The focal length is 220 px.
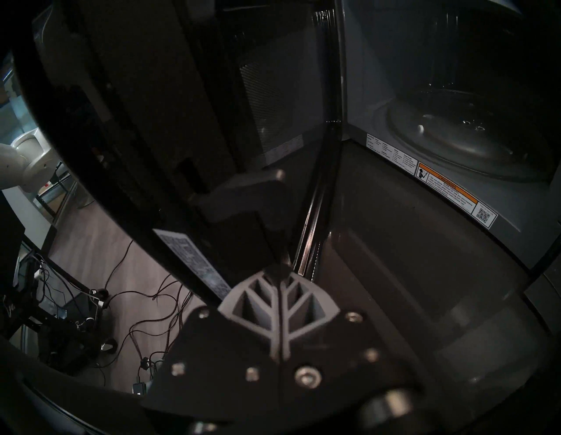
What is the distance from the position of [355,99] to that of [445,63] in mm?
284

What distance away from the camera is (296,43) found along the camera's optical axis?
0.986 ft

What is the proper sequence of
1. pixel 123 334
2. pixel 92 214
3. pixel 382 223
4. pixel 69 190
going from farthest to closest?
1. pixel 69 190
2. pixel 92 214
3. pixel 123 334
4. pixel 382 223

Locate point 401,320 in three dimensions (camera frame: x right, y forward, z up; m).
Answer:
(0.129, 0.204, -0.113)

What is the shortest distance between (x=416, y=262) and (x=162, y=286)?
1.46m

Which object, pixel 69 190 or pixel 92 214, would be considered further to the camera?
pixel 69 190

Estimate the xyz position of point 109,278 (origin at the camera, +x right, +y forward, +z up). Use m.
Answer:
(-1.277, 1.442, -0.504)

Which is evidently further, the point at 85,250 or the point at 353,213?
the point at 85,250

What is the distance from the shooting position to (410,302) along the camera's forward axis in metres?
0.21

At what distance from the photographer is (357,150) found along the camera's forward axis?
41.6cm

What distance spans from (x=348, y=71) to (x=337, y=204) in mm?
241

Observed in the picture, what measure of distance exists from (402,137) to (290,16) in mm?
255

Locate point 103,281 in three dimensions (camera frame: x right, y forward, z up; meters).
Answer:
(-1.341, 1.435, -0.532)

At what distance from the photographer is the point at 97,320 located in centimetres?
107.3

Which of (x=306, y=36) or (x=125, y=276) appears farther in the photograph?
(x=125, y=276)

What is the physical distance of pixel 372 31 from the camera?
32.1 centimetres

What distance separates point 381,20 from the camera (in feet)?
1.03

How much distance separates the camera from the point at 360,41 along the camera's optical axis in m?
0.33

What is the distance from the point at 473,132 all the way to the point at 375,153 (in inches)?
6.94

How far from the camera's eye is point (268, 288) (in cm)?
9.5

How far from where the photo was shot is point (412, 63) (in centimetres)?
39.8

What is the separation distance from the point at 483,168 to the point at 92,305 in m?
1.80

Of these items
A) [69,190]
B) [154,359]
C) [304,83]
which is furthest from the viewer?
[69,190]
